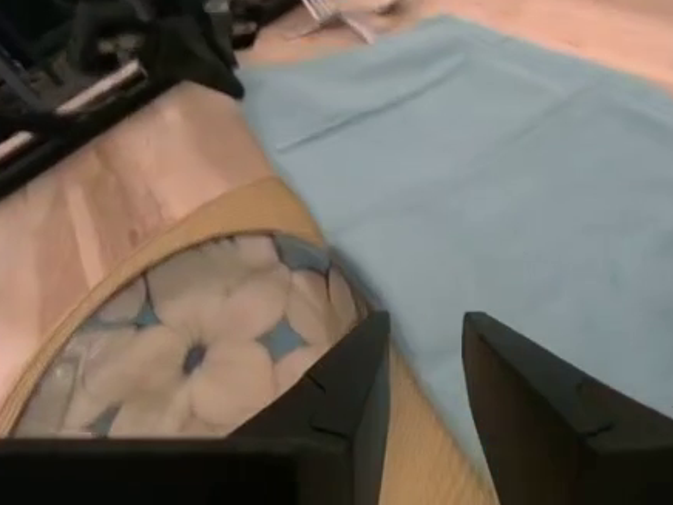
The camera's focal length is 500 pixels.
(1) If this photo were rotated 180 degrees, would the patterned bowl located at x=212, y=332 end up left of centre?
A) yes
B) no
Solution: B)
(2) If a crop mistakenly cut the part of the cloth located at x=527, y=193 out of the photo, which half was kept, right or left?
A) left
B) right
Solution: A)
(3) Suppose the robot wants the cloth located at x=527, y=193 to leave its view as fast as possible. Should it rotate the camera left or right?
A) left
B) right
Solution: A)
